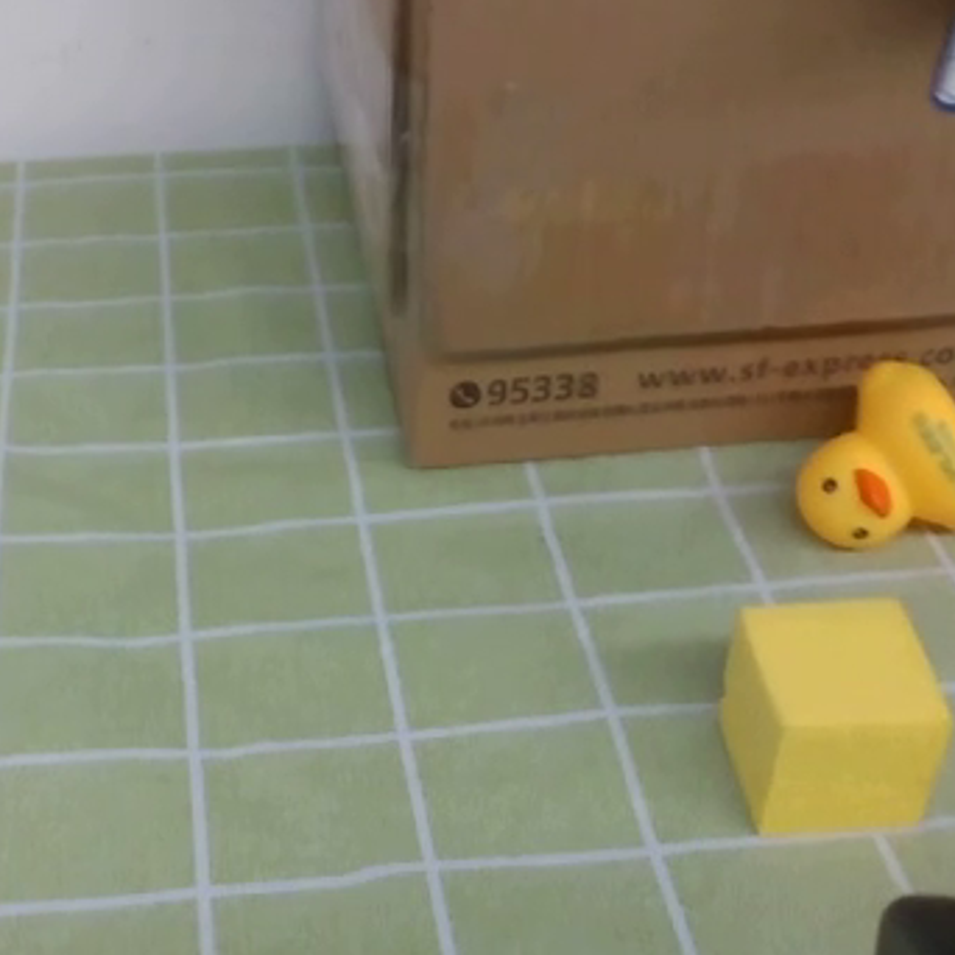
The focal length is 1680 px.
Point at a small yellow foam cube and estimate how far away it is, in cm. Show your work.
Position in the image: (830, 710)
Opposite edges: (829, 600), (842, 829)
Apparent span = √((842 - 829)² + (829 - 600)²) = 229 px
Actual span ≈ 5.0 cm
Depth = focal length · actual span / apparent span = 1680 · 5.0 / 229 = 36.7 cm
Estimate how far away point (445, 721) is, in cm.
40.0
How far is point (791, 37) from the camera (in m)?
0.393
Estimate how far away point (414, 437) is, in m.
0.466
